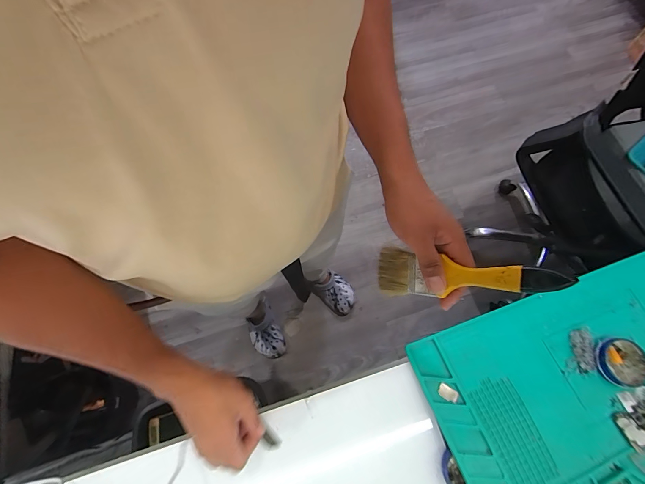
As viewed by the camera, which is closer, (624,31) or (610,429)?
(610,429)

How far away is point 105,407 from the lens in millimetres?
946

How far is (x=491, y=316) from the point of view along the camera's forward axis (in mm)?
481

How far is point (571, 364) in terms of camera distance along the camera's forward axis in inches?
17.77

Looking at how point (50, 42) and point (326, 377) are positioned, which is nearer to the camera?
point (50, 42)

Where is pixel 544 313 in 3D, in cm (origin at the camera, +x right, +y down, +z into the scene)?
(33.0, 10.6, 48.0)

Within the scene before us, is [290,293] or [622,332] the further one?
[290,293]

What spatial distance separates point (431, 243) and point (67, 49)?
0.31m

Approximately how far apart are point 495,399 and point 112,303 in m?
0.48

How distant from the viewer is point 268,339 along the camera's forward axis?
1172 millimetres

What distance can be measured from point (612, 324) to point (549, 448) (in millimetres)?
210

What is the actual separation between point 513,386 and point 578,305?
0.17m

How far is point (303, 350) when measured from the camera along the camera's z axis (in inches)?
46.88

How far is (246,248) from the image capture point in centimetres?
27.1

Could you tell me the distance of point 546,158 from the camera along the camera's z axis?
84.6 cm

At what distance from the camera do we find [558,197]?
0.84 m

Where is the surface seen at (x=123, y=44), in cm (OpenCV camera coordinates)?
(-7.0, -6.9, 11.4)

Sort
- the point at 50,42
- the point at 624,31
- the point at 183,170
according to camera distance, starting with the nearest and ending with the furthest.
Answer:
the point at 50,42
the point at 183,170
the point at 624,31

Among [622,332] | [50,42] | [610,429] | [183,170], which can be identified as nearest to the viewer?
[50,42]

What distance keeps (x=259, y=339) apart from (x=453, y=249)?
97.3 centimetres

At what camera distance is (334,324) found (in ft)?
4.18

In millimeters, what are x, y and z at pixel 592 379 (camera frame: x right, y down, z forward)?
(371, 188, 444)

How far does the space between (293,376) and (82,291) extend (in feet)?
3.05
